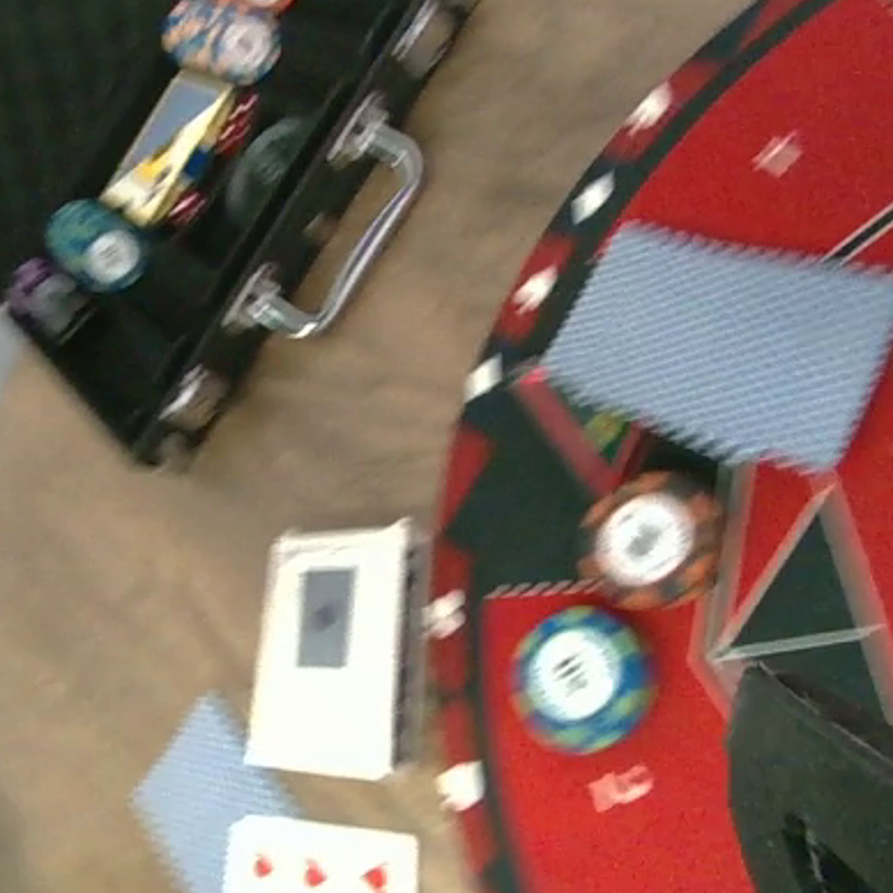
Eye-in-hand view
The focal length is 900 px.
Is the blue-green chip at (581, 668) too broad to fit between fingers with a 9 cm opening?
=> No.
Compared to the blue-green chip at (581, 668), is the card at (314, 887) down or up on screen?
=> down
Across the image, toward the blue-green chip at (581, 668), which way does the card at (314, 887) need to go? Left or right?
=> right
